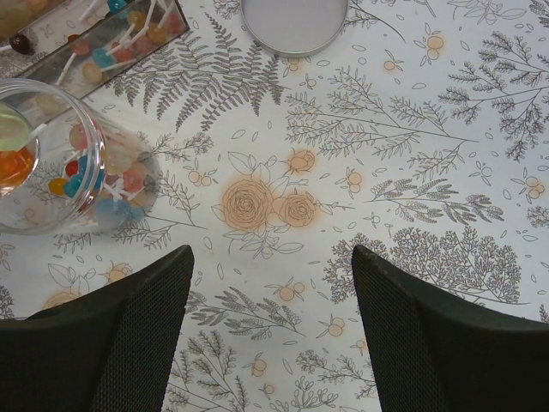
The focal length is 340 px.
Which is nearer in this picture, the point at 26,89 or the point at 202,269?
the point at 26,89

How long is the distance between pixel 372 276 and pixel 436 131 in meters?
0.20

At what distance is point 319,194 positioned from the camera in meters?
0.27

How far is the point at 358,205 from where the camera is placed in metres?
0.27

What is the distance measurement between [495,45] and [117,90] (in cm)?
31.3

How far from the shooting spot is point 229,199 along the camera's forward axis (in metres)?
0.27

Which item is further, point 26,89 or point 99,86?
point 99,86

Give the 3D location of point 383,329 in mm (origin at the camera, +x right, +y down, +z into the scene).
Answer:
(35, 38, 107)

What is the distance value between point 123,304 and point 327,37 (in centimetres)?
26.5

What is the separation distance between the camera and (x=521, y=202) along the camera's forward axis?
0.875ft

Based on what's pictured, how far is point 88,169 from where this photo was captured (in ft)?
0.58

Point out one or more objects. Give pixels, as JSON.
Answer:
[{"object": "clear round jar", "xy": [86, 163]}]

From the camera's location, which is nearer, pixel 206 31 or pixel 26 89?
pixel 26 89

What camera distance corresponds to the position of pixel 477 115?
0.27 m

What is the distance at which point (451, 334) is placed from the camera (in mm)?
65

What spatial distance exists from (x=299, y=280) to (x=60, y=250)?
7.70 inches

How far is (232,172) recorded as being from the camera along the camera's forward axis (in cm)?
27.2

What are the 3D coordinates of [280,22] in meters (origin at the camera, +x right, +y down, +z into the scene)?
(0.004, -0.154, 0.276)
